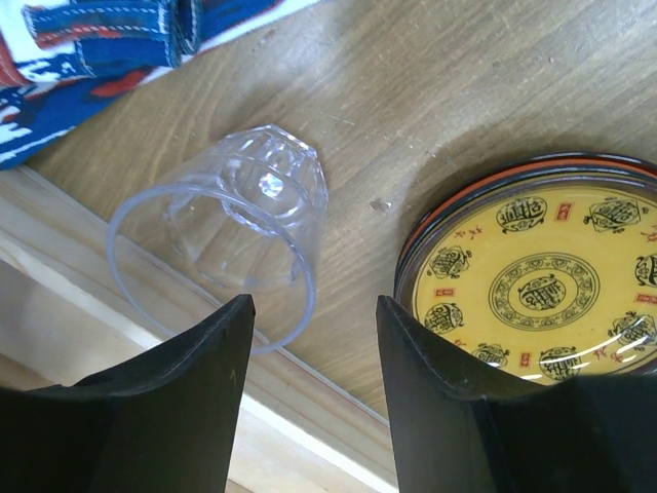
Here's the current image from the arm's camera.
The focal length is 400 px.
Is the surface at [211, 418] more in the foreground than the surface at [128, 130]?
Yes
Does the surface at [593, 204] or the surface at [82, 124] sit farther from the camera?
The surface at [82, 124]
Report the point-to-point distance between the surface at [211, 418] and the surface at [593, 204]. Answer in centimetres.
18.2 centimetres
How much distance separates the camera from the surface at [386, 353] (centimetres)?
11.6 centimetres
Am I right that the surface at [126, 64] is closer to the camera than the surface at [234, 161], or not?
Yes
